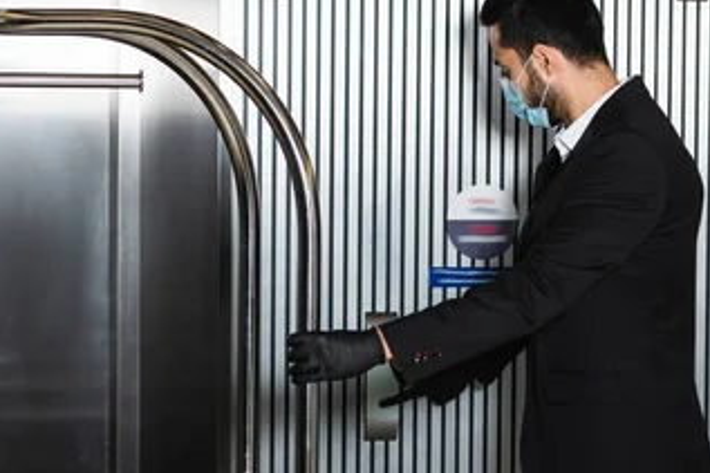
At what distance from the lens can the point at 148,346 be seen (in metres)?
4.74

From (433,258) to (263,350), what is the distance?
454 mm

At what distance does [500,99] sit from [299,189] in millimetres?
1197

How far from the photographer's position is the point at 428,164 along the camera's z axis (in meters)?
4.37

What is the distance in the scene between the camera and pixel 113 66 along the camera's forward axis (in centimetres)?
476

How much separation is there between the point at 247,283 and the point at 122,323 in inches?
48.7

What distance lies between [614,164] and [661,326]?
0.36 meters

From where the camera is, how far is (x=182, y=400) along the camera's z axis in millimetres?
4530

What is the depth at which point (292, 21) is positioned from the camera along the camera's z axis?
14.0ft

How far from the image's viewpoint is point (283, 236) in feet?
14.0

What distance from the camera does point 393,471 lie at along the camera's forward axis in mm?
4391

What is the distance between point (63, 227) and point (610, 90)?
151 centimetres

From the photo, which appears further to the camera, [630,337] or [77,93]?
[77,93]

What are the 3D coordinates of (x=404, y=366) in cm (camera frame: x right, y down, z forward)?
(9, 25, 357)

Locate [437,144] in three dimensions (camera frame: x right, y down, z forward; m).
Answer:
(0.19, -0.21, 4.38)

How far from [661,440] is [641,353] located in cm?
18

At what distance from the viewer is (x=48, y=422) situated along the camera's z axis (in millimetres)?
4761

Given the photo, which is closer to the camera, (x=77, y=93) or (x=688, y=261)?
(x=688, y=261)

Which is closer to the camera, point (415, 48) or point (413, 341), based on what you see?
point (413, 341)

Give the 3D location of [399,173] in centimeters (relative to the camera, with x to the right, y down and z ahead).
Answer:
(10, -14, 436)

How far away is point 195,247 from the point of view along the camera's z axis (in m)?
4.47
